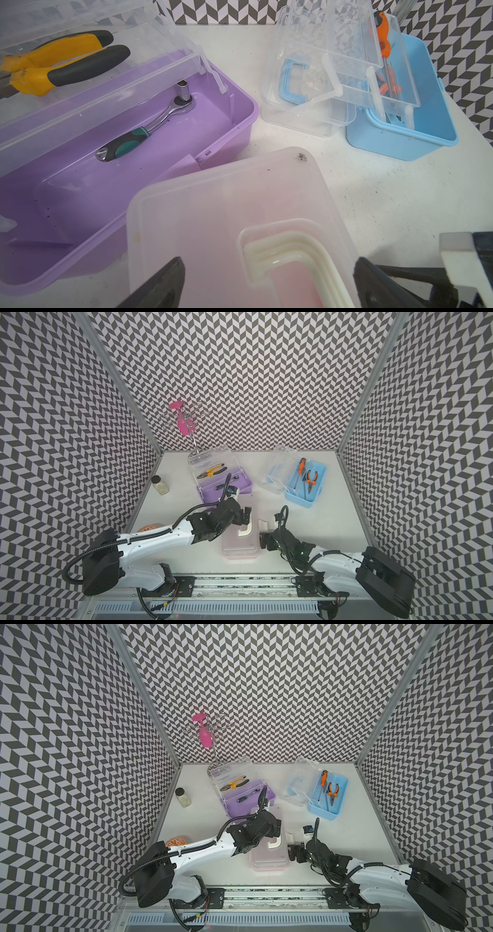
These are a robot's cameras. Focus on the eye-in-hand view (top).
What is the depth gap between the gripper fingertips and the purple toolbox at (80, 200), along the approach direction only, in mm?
Moving straight along its axis, the tool tip reaches the level of the purple toolbox at (80, 200) after 112 mm.
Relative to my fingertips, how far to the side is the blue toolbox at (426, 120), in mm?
The lateral move that lines the hand up with the blue toolbox at (426, 120) is 329 mm right.
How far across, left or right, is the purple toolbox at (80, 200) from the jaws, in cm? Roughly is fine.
The sideways correction needed to align the end effector with the purple toolbox at (80, 200) is 22 cm left.
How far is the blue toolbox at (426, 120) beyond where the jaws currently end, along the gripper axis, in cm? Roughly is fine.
The along-axis distance from the fingertips to the blue toolbox at (426, 120) works out to 27 cm.
